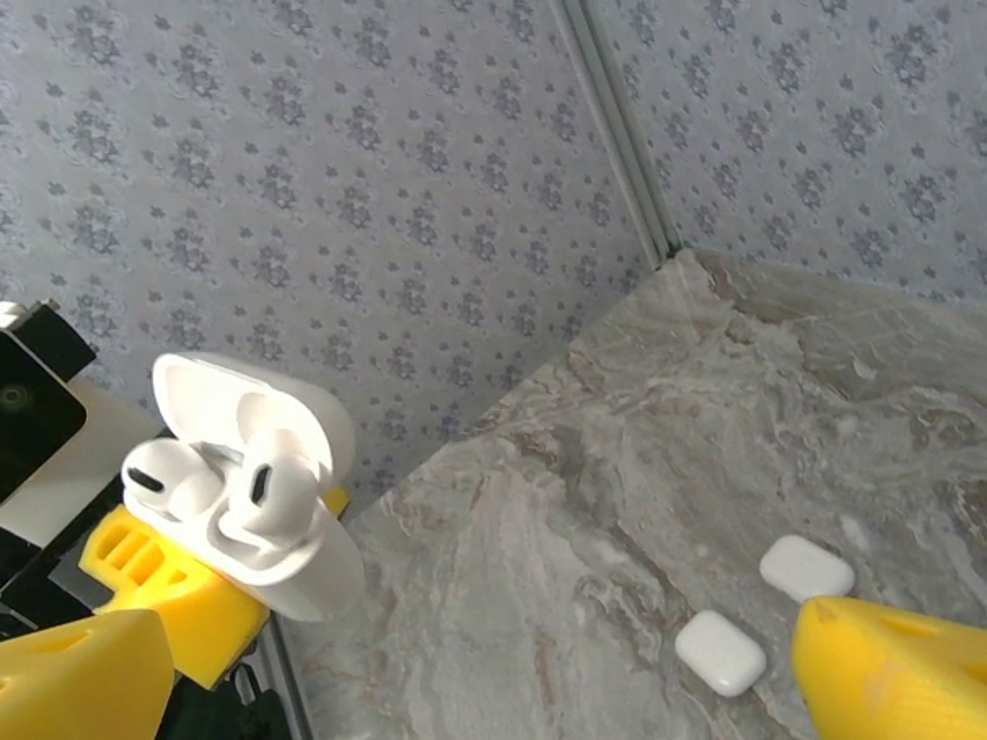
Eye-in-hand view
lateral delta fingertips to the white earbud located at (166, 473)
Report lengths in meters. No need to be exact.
left: 0.07 m

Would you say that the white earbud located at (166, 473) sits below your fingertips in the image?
no

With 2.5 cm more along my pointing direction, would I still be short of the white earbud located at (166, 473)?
yes

